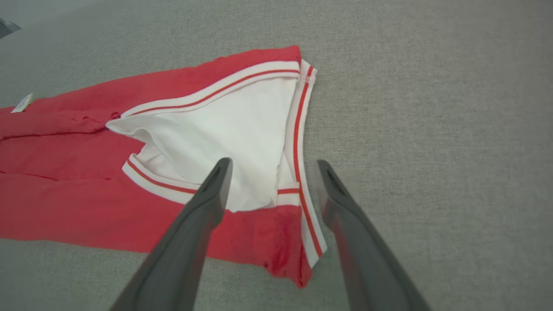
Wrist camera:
Prompt: Please compute the straight-line distance between the spot at pixel (411, 236) and the spot at pixel (250, 279). Answer in millimetres. A rough figure will do. Spell it out.
Response: One hundred eighteen millimetres

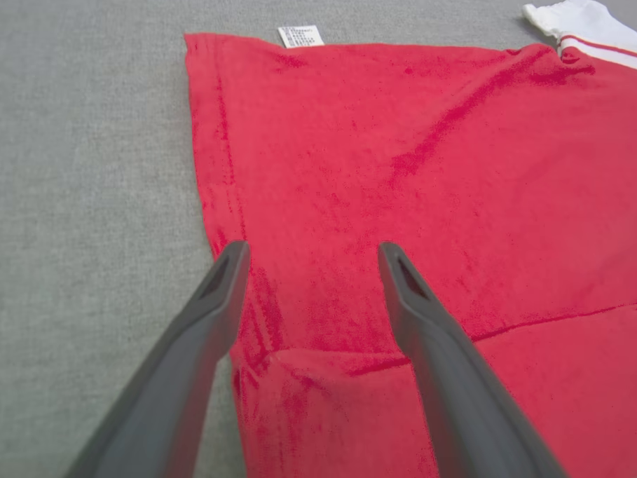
Prompt: Please compute the straight-line distance between the spot at pixel (307, 448) and the spot at pixel (370, 367). Answer in millimetres. A rough figure will do. Spell it out.
Response: Thirty-seven millimetres

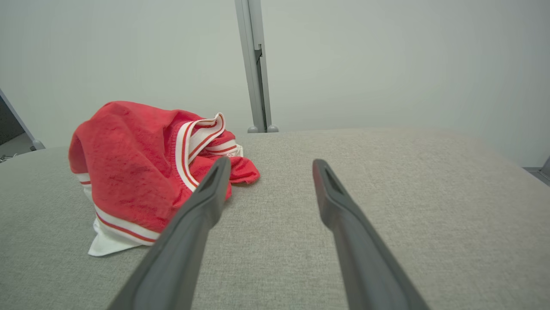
Prompt: Please compute the straight-line distance between the spot at pixel (287, 19) and the spot at pixel (201, 208). Answer in millimetres. A rough figure will do. Spell it out.
Response: Six hundred twenty-eight millimetres

